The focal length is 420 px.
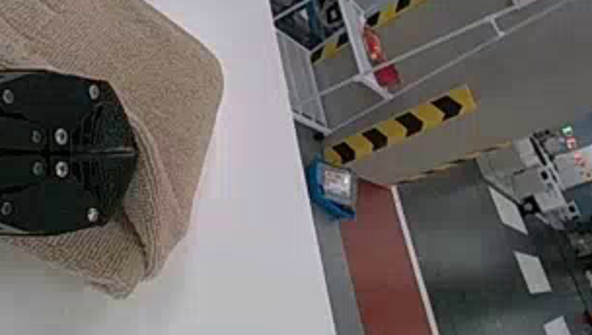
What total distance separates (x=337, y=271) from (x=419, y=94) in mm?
950

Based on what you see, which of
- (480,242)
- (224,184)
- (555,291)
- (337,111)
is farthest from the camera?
(555,291)

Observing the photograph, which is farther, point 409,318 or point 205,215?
point 409,318

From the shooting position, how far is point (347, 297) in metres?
2.104

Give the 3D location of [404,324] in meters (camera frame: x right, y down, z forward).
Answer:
(0.615, 0.897, 2.485)

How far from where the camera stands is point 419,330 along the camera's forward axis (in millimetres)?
2630

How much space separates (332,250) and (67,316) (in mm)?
1985

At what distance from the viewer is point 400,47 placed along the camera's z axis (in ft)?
7.135

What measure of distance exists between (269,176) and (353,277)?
193.1 cm

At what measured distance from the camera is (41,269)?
0.675 ft

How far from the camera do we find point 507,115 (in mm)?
2150

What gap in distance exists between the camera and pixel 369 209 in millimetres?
2681

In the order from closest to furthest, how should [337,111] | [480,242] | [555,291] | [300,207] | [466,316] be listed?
[300,207], [337,111], [466,316], [480,242], [555,291]

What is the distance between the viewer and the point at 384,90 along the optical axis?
6.601 feet

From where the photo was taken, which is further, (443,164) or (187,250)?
(443,164)

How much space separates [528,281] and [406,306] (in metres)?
4.093

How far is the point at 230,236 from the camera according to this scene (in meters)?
0.325

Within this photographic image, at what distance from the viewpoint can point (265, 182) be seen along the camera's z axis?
0.387 m

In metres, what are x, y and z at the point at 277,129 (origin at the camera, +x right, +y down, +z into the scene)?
(-0.020, -0.039, 0.436)

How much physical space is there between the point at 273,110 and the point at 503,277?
5097mm

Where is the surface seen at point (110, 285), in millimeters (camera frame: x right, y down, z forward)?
(-99, 62, 221)

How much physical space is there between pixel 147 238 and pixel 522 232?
307.39 inches

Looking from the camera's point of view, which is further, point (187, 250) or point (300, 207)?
point (300, 207)
